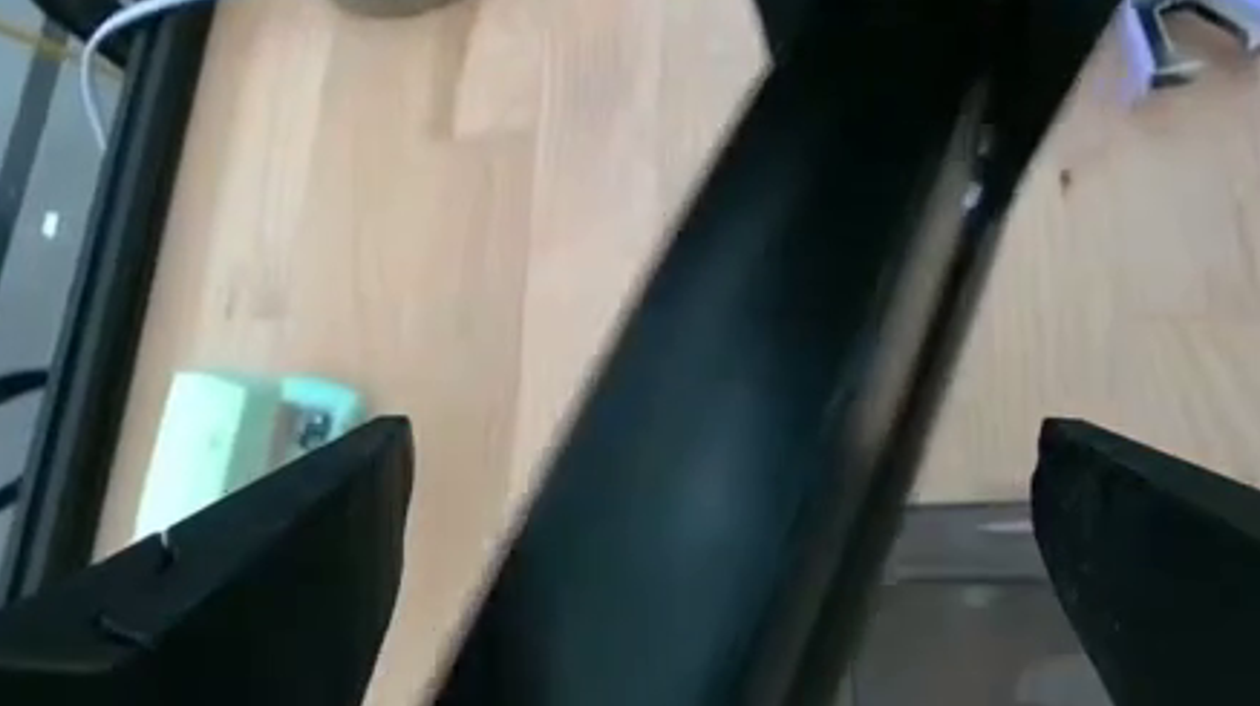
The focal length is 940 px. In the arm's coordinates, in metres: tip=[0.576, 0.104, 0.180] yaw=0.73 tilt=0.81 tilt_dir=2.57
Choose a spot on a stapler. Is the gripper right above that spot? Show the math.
Stapler: at (854, 249)
Spot straight below the gripper: (713, 446)
Gap right in the image: about 0.018 m
Gap up in the image: about 0.023 m
Image right, in the arm's axes = (cos(yaw), sin(yaw)) = (cos(0.73), sin(0.73)) = (0.745, 0.667)
Image up, in the arm's axes = (-sin(yaw), cos(yaw)) = (-0.667, 0.745)
Move = gap right * image right + gap up * image up = 0.018 * (0.745, 0.667) + 0.023 * (-0.667, 0.745) = (-0.002, 0.029) m
Goal = tip + move = (0.576, 0.104) + (-0.002, 0.029) = (0.574, 0.133) m
Distance to move = sqrt((-0.002)^2 + 0.029^2) = 0.029 m
Lined up (within 0.02 m)? 0.029 >= 0.02, so no
